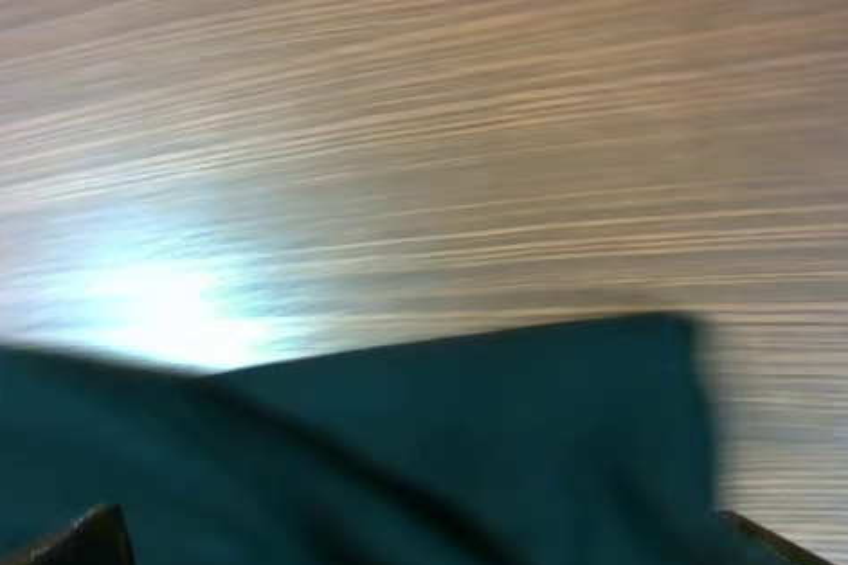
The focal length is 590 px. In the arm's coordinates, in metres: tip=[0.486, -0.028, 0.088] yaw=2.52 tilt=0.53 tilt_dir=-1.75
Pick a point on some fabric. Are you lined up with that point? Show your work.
Fabric: at (443, 492)
Where the gripper would land: (498, 443)
Error right in the image ≈ -0.018 m
Error up in the image ≈ -0.018 m
Image right, in the arm's axes = (cos(yaw), sin(yaw)) = (cos(2.52), sin(2.52)) = (-0.813, 0.582)
Image up, in the arm's axes = (-sin(yaw), cos(yaw)) = (-0.582, -0.813)
Move = error right × image right + error up × image up = -0.018 × (-0.813, 0.582) + (-0.018) × (-0.582, -0.813) = (0.025, 0.004) m
Target = tip + move = (0.486, -0.028) + (0.025, 0.004) = (0.511, -0.024) m
Distance to move = √(0.025² + 0.004²) = 0.025 m
Lined up (within 0.02 m)? 0.025 ≥ 0.02, so no
